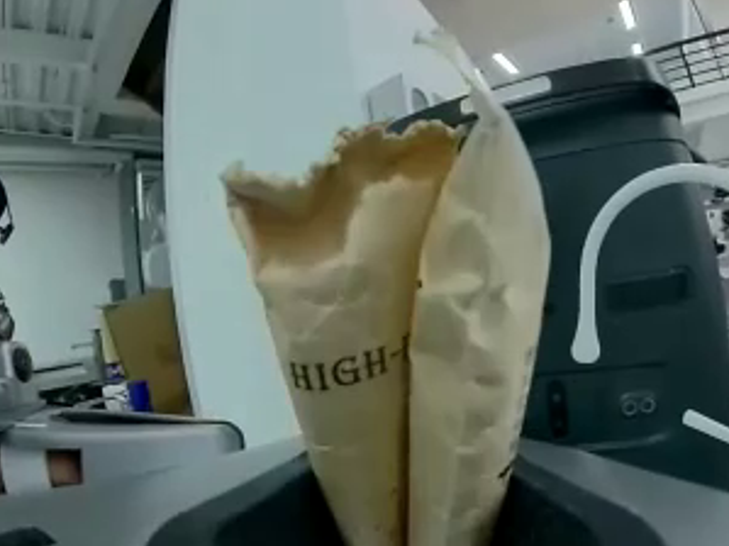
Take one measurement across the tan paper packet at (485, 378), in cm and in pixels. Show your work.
Physical span: about 2.3 cm
Edge pixels: (411, 375), (528, 380)
Span in pixels = sqrt((528 - 411)^2 + (380 - 375)^2) = 117 px
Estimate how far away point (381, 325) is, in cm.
6.8
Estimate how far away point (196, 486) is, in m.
0.064
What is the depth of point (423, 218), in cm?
6.8
